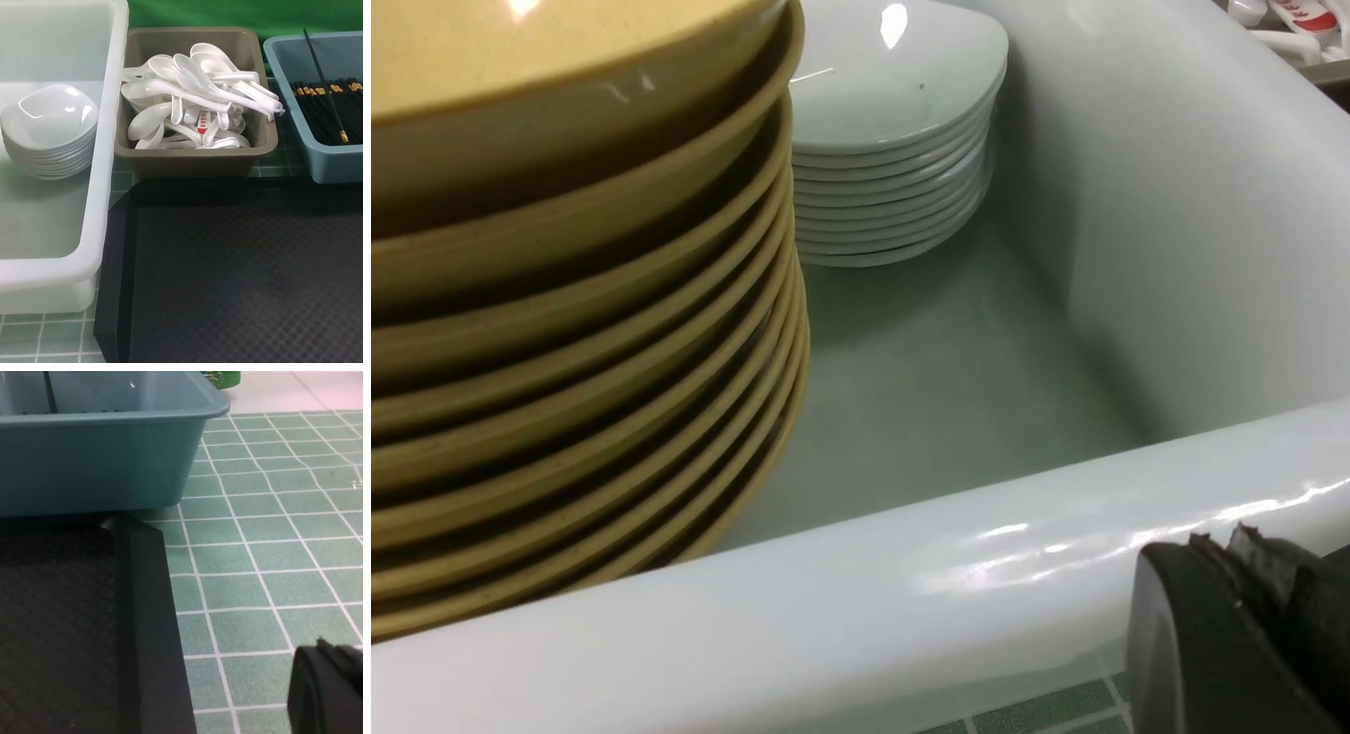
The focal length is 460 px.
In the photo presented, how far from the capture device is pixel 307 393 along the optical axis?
72.6 centimetres

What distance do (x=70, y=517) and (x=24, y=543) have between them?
0.148 ft

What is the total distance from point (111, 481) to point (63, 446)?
0.171 ft

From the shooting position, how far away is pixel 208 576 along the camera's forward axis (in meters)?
0.36

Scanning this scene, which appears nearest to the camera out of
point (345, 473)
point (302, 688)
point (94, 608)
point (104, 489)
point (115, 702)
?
point (302, 688)

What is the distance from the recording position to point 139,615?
0.28 m

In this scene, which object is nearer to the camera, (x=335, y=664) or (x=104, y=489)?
(x=335, y=664)

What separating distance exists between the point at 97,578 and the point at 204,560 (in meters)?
0.09

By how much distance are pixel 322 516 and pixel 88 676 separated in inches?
10.81

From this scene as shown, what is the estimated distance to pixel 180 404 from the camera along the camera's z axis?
17.07 inches

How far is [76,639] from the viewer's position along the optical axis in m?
0.30

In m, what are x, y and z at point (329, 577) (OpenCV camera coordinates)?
(0.117, 0.020, 0.369)

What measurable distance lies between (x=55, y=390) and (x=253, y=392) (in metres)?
0.31

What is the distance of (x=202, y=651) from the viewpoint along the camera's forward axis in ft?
0.99

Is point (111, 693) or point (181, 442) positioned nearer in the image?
point (111, 693)

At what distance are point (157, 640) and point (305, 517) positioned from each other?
0.23 metres

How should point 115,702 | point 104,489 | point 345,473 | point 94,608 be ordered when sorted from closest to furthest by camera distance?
1. point 115,702
2. point 94,608
3. point 104,489
4. point 345,473

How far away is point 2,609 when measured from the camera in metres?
0.32

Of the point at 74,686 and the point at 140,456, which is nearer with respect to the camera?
the point at 74,686

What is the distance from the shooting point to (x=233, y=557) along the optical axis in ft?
1.26

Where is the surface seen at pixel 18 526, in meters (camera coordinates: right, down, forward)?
(-0.142, -0.023, 0.394)

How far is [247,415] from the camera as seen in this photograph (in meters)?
0.65

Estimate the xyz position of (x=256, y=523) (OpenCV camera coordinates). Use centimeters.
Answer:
(6.9, -2.6, 42.6)
